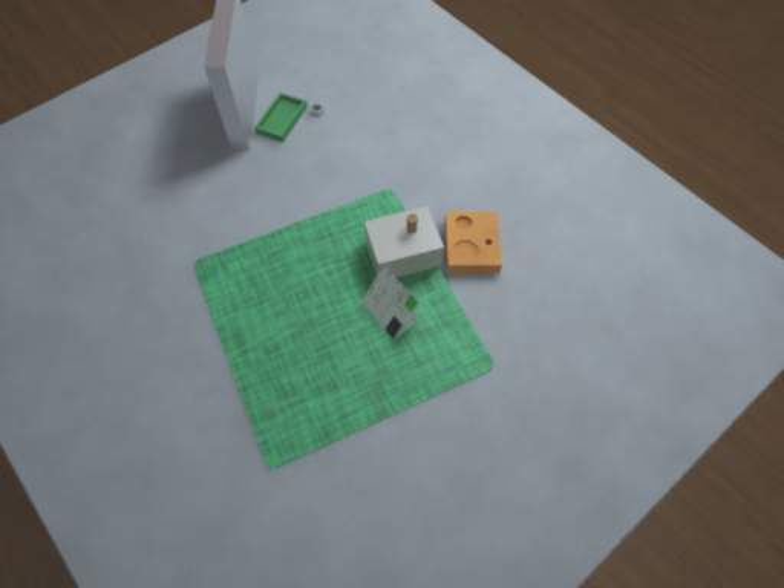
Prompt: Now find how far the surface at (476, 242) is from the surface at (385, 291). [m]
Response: 0.122

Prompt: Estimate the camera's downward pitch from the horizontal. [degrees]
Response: 61

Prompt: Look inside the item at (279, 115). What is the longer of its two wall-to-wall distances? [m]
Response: 0.060

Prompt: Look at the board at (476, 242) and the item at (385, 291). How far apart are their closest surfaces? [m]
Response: 0.065

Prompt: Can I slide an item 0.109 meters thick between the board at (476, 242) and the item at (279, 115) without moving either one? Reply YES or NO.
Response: YES.

